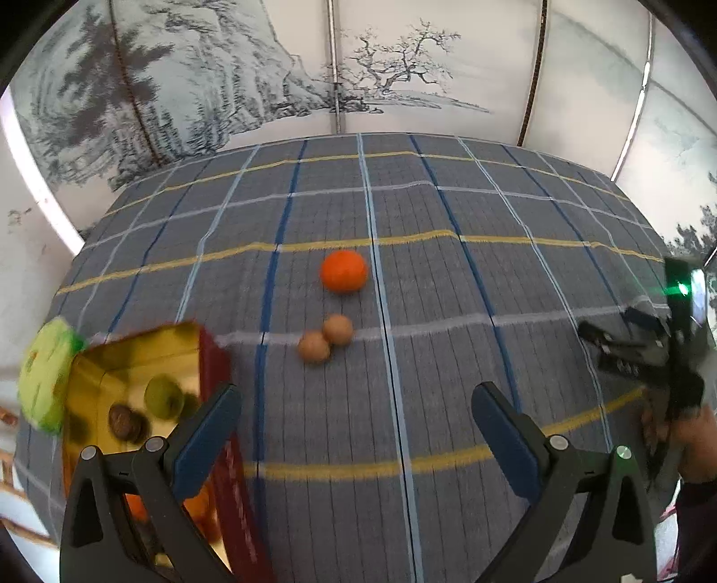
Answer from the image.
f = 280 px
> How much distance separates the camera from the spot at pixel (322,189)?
13.9 inches
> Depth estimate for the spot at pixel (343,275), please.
9.0 inches
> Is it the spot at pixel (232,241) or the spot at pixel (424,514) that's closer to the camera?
the spot at pixel (424,514)
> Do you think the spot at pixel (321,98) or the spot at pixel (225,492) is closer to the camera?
the spot at pixel (225,492)
